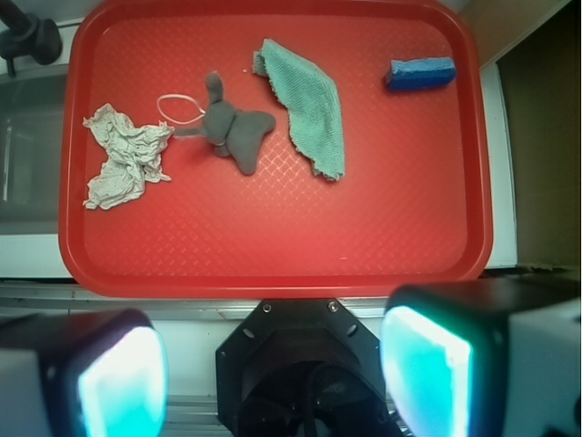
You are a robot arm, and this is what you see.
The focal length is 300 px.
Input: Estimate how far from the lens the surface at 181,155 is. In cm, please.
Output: 28.0 centimeters
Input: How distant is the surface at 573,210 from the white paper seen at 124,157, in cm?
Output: 39.3 centimeters
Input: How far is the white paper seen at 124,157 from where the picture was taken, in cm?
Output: 26.1 centimeters
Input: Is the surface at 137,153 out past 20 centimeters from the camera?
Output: Yes
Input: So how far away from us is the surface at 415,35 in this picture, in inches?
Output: 11.5 inches
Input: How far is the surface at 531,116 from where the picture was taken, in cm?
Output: 26.5 centimeters
